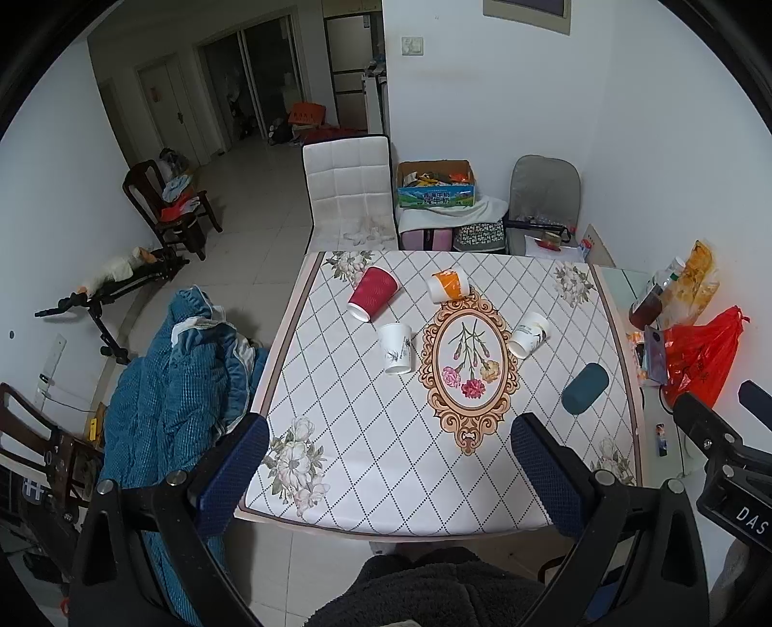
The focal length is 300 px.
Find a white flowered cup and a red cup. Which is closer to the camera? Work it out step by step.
White flowered cup: at (531, 332), depth ≈ 57.2 cm
Red cup: at (376, 288), depth ≈ 65.6 cm
Depths: 57.2 < 65.6
Answer: white flowered cup
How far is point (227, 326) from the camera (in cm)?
103.6
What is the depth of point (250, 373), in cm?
104.5
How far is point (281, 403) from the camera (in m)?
0.577
